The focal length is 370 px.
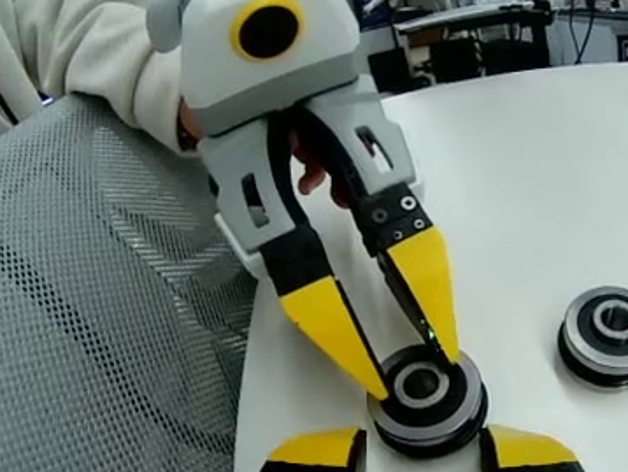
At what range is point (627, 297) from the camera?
0.105 metres

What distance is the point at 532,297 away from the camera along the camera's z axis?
148mm

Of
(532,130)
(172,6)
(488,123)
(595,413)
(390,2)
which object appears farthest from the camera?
(390,2)

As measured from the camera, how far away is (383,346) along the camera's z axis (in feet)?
0.529

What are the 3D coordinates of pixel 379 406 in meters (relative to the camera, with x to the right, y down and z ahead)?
(0.021, 0.059, 0.119)

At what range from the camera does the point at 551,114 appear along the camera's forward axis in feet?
1.027

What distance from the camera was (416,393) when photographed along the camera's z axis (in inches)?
4.52

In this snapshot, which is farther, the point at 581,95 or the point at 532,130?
the point at 581,95

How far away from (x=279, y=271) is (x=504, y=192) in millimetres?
174

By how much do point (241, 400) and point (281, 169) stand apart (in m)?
0.109

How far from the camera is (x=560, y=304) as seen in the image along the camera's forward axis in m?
0.138

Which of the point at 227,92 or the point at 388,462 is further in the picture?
the point at 227,92

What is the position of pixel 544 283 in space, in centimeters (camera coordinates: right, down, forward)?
(10.8, 2.2, 15.1)

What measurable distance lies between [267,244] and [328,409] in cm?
7.2

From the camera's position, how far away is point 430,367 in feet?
0.394

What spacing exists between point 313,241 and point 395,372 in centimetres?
5.6

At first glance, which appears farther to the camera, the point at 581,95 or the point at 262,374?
the point at 581,95

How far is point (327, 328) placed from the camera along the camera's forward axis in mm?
121

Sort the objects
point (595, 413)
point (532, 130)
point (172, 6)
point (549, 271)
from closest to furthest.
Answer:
point (595, 413), point (172, 6), point (549, 271), point (532, 130)

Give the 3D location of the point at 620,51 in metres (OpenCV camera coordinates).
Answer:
(1.545, -1.059, 1.309)

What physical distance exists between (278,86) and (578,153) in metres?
0.239

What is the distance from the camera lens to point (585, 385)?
10.3 cm

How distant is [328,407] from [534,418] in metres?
0.083
